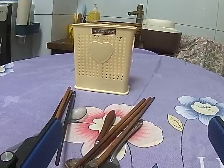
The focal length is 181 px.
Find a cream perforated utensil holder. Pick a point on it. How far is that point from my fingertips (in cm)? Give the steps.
Where the fingertips would meet: pixel (136, 116), depth ≈ 12.9 cm
Cream perforated utensil holder: pixel (104, 59), depth ≈ 39.9 cm
Ahead = object depth - fingertip depth = 39.9 - 12.9 = 27.0 cm
Right of the fingertips ≈ -6.9 cm
Down from the fingertips ≈ -5.3 cm
Total distance = √(ahead² + right² + down²) = √(27.0² + (-6.9)² + (-5.3)²) = 28.4 cm
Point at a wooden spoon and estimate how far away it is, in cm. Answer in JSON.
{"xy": [107, 123], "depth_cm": 28.8}
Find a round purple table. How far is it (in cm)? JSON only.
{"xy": [193, 141], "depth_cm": 26.3}
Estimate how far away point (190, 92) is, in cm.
46.5
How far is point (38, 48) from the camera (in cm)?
114.2
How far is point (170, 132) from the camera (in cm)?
28.6
